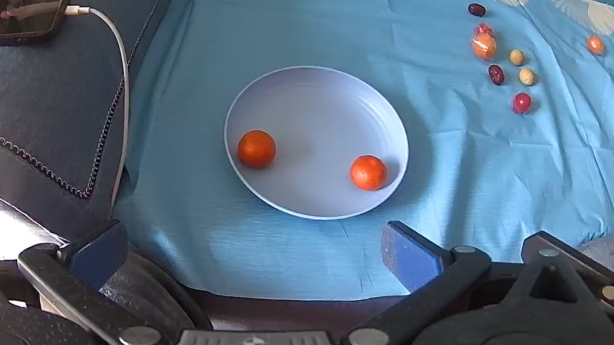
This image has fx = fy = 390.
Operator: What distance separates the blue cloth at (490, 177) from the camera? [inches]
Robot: Somewhere near 15.7 inches.
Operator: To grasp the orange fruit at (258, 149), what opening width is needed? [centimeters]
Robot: It measures about 3.8 centimeters.
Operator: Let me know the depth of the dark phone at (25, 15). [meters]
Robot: Close to 0.298 meters.
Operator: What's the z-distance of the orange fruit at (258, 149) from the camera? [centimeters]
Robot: Depth: 38.4 centimeters.
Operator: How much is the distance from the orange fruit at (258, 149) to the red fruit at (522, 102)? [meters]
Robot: Around 0.378 meters, point to point.
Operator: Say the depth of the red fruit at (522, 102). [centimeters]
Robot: It's roughly 44.9 centimeters from the lens.
